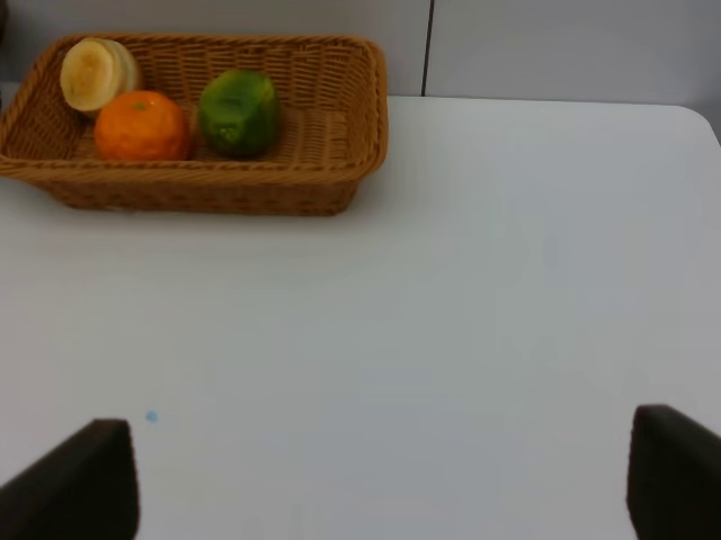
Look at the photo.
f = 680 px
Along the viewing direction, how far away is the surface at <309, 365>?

45.8 centimetres

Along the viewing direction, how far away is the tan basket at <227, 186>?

49.4 centimetres

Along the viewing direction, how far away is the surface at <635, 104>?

67.7 centimetres

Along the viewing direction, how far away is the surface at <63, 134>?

59.0 centimetres

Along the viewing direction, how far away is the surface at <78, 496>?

9.8 centimetres

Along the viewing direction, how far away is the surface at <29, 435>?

42.0 centimetres

